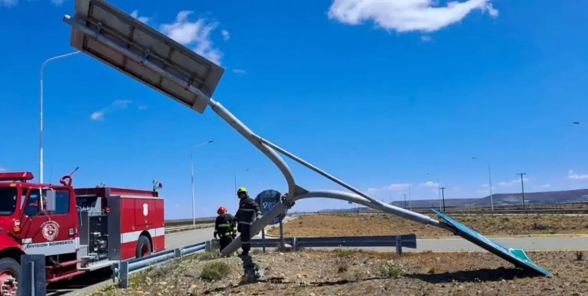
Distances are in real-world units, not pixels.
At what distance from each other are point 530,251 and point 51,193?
13087mm

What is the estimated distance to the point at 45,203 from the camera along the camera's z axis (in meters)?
11.3

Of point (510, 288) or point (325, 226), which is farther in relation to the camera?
point (325, 226)

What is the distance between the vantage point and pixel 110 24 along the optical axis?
911 centimetres

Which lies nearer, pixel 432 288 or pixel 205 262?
pixel 432 288

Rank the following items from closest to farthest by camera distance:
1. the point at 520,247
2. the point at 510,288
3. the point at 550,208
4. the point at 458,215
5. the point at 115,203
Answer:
the point at 510,288 → the point at 115,203 → the point at 520,247 → the point at 458,215 → the point at 550,208

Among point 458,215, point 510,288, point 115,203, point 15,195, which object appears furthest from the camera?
point 458,215

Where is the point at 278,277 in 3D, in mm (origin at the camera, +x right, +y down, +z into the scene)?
(-318, 2600, 10242)

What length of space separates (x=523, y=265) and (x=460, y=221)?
36.8m

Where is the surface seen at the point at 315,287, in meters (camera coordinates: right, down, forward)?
(0.39, 2.56, 9.34)

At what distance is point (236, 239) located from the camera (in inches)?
459

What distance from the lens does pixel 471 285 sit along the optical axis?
9.37 m

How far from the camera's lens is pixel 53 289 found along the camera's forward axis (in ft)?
42.3

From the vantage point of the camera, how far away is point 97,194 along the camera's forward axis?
14500 mm

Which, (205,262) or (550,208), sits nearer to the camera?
(205,262)

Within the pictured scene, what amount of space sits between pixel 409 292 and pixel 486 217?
43699 mm

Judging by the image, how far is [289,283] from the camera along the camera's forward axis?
9.84 m

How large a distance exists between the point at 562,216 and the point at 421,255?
36122mm

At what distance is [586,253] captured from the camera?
13570mm

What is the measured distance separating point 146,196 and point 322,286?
980 cm

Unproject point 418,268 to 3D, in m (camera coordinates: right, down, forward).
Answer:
(2.80, 2.72, 11.54)

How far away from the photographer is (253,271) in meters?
10.5

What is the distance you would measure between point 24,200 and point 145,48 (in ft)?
14.8
